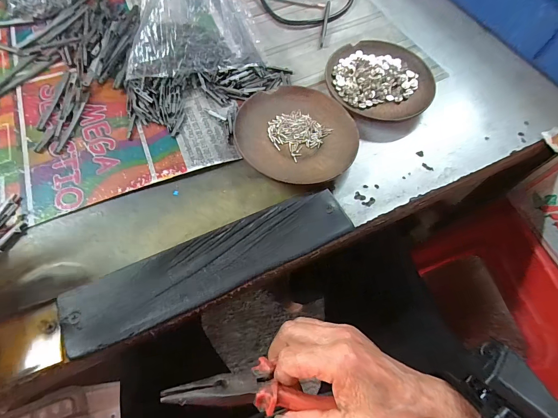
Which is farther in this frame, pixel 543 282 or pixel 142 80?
pixel 543 282

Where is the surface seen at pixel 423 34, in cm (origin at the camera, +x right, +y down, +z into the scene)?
(18.1, -21.9, 39.1)

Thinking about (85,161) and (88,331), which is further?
(85,161)

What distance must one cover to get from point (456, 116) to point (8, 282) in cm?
43.9

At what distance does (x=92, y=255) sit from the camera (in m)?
0.249

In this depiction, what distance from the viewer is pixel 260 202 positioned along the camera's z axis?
10.94 inches

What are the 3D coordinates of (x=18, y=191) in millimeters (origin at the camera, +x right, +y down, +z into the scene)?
(-228, -16, 273)

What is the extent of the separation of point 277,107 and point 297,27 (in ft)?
0.495

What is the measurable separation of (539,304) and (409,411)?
0.356 meters

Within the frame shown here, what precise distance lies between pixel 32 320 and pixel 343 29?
1.425 ft

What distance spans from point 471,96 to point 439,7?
0.161 meters

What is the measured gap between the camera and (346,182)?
0.291m

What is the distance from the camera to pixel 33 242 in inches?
9.95

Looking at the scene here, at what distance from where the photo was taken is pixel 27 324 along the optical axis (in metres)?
0.226

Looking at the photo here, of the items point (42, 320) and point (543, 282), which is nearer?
point (42, 320)

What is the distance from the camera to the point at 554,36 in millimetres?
331

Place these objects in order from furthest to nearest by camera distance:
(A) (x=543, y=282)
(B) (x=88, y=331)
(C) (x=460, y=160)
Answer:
(A) (x=543, y=282) > (C) (x=460, y=160) > (B) (x=88, y=331)

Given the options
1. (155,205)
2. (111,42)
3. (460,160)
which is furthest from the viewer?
(111,42)

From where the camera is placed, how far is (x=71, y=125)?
305 millimetres

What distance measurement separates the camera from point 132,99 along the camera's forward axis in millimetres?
318

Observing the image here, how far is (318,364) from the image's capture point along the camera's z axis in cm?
21.1

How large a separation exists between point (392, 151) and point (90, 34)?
0.354 m

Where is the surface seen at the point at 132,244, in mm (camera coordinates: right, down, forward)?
(-119, 29, 255)
